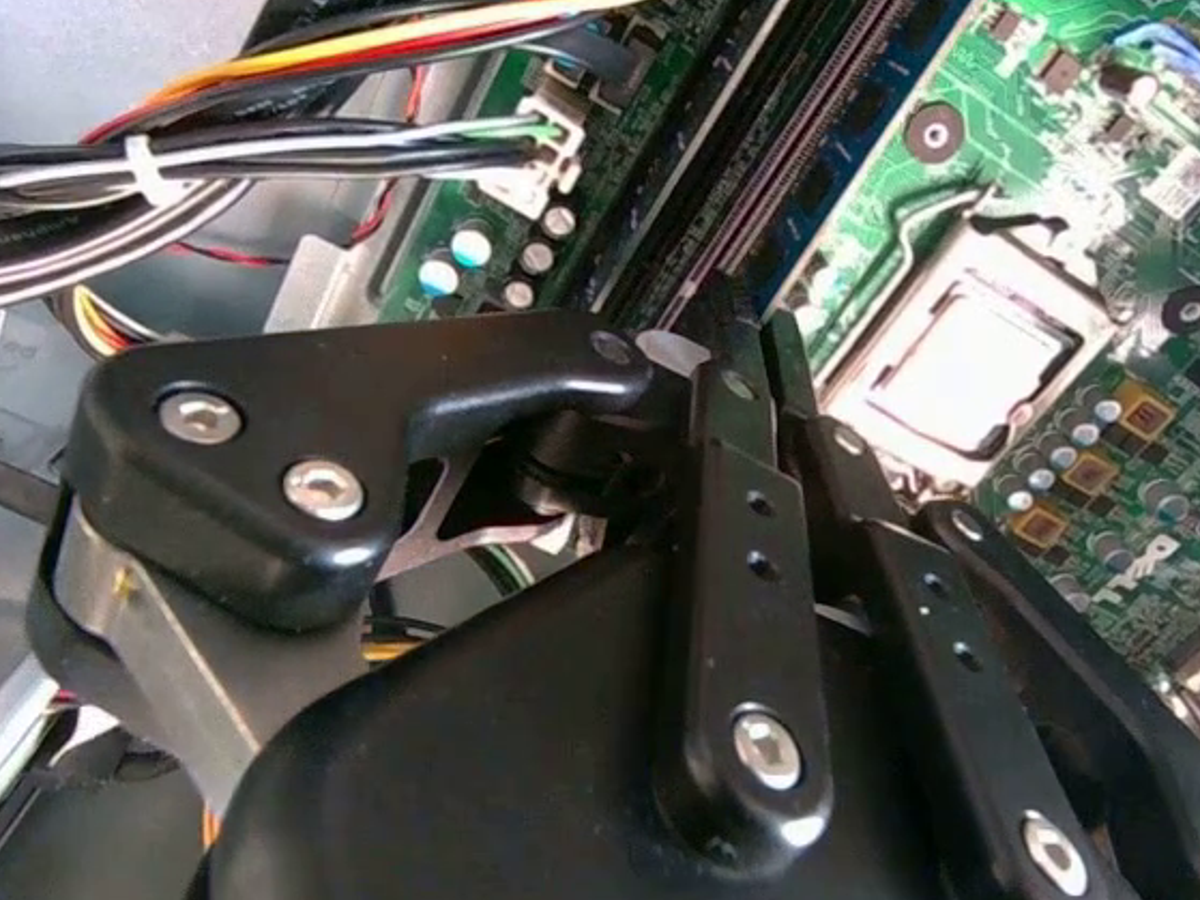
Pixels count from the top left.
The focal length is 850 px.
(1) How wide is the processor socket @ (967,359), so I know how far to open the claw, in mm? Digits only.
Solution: 54
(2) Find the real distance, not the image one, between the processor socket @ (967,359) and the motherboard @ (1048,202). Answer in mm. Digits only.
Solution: 37
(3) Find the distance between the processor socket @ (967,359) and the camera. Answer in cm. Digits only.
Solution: 18.9
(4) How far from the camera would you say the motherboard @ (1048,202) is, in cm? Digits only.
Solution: 17.7
